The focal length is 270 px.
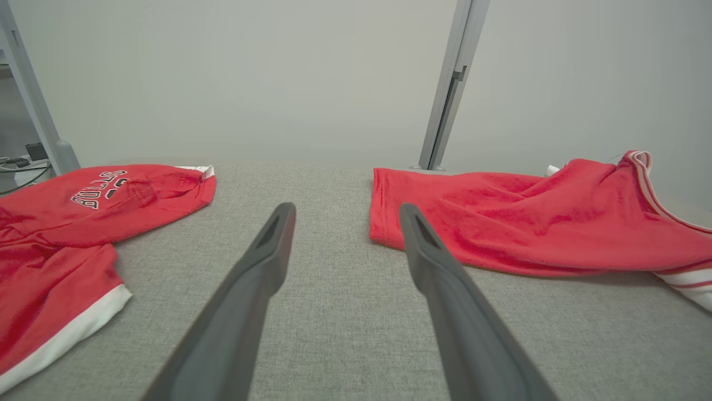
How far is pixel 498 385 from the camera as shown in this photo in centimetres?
5.0

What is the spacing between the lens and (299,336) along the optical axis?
0.186 m

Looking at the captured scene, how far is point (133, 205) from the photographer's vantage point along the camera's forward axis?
26.2 centimetres

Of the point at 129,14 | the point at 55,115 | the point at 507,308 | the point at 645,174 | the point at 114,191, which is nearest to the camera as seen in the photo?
the point at 507,308

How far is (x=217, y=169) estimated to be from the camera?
387mm

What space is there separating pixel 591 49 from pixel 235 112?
86.4 centimetres

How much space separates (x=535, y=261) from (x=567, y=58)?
2.059 ft

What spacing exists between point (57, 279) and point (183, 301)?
0.088 metres

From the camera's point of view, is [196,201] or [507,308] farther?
[196,201]

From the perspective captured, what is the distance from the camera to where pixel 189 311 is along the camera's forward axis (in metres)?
0.195

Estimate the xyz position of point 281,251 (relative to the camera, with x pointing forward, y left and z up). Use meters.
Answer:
(0.081, 0.022, -0.018)

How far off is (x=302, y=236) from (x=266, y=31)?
0.527m

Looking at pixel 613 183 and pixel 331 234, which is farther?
pixel 613 183

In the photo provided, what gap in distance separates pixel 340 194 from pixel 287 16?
1.508 ft

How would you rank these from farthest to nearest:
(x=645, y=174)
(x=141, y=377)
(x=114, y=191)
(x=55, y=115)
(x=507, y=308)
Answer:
(x=55, y=115)
(x=645, y=174)
(x=114, y=191)
(x=507, y=308)
(x=141, y=377)

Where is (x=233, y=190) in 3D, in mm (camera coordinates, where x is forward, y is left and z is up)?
(336, 150, 2)

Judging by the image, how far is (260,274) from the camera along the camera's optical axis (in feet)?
0.231

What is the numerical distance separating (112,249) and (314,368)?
19.6cm

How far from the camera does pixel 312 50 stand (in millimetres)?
608

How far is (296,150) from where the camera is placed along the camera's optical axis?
732 millimetres

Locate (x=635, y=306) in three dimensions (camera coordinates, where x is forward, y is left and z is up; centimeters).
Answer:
(23.0, -25.2, -10.3)

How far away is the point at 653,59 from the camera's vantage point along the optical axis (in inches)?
24.04

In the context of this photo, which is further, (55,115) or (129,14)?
(55,115)
